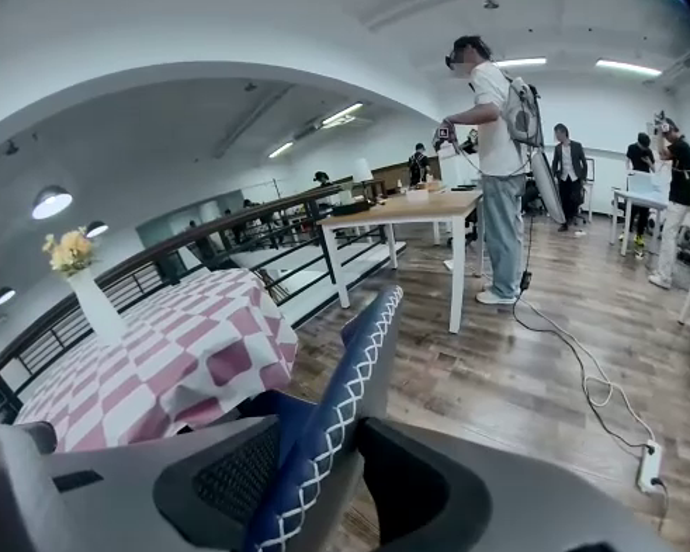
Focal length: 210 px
Tell me how far into the scene the point at [453, 208] sits, measured from the camera.
~1.05 m
Please report the distance between the lens and the point at [138, 222].
~3.77 m
please estimate depth for the point at [342, 316]
~1.74 m
What's the z-distance of the point at [297, 471] from the camera?
~0.07 m
Could you estimate how far the point at [367, 291] is from the camera?
~2.08 m
Estimate the camera's range to the point at [241, 367].
~0.34 m
For this image, determine the depth of the point at [319, 353].
~1.35 m
How far is the point at [319, 353] to the point at [297, 471]?
~1.36 m
